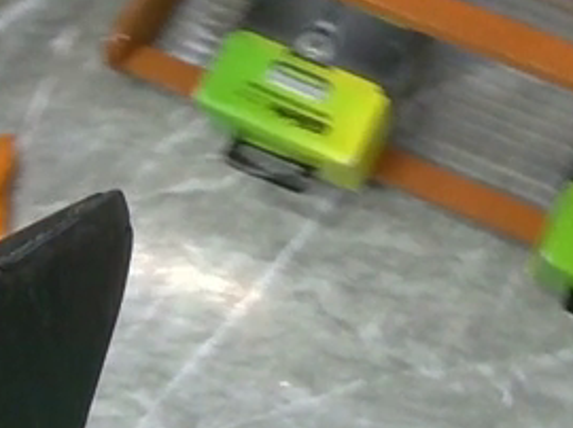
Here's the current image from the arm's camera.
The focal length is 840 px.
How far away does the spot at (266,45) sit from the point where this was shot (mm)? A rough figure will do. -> 471 millimetres
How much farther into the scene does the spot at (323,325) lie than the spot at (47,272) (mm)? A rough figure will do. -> 385 millimetres
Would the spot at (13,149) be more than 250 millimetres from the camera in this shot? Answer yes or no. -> yes
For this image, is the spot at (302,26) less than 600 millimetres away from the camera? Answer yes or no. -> yes
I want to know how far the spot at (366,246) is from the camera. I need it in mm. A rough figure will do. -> 516 millimetres
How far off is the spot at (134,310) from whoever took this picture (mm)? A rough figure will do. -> 525 millimetres
